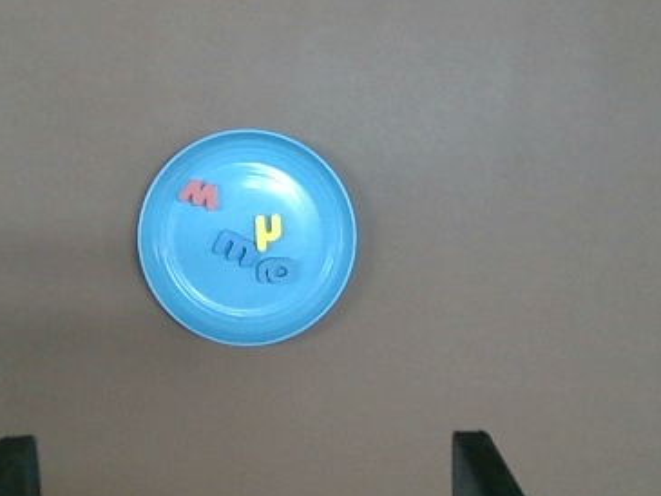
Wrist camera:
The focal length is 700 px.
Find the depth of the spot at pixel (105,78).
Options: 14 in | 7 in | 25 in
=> 25 in
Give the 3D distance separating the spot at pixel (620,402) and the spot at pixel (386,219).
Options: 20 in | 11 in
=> 11 in
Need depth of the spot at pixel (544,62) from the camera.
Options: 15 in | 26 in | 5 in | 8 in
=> 26 in
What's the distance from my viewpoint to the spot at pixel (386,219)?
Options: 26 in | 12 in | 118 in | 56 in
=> 26 in
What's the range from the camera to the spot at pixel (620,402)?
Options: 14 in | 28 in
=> 28 in
